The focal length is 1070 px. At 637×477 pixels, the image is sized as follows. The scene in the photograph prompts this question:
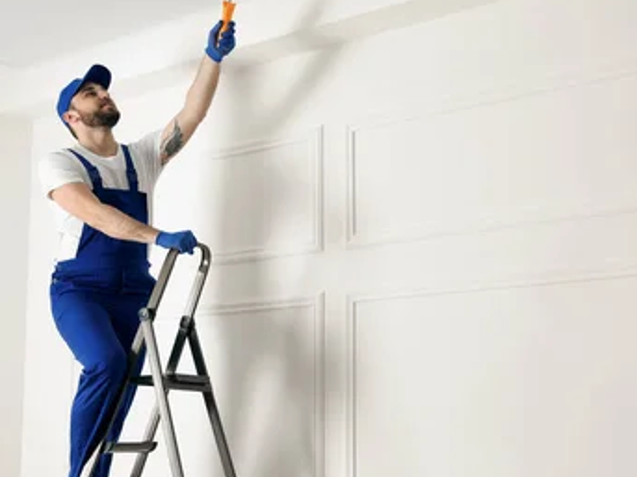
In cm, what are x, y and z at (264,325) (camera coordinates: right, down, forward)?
(-19, 31, 377)

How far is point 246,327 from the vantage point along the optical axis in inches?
151

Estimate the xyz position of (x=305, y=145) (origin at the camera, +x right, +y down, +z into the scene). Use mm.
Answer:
(-46, -328, 3769)

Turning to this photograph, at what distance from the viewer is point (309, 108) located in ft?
12.4

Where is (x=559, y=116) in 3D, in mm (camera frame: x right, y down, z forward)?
(715, -363, 3145)

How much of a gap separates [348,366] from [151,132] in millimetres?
1291

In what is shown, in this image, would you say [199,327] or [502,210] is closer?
[502,210]

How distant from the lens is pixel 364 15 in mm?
3483

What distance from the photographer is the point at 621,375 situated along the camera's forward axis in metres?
2.90

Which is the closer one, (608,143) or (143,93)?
(608,143)

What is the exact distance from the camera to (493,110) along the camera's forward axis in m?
3.30

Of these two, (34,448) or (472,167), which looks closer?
(472,167)

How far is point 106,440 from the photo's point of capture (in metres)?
3.20

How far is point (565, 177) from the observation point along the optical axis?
3.10 m

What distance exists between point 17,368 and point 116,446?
1.58m

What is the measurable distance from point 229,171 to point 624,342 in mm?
1686

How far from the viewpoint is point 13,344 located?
4554 millimetres

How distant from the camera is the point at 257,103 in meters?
3.95

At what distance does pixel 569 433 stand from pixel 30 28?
8.35 feet

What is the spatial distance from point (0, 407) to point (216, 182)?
54.4 inches

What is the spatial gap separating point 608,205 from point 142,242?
1419 mm
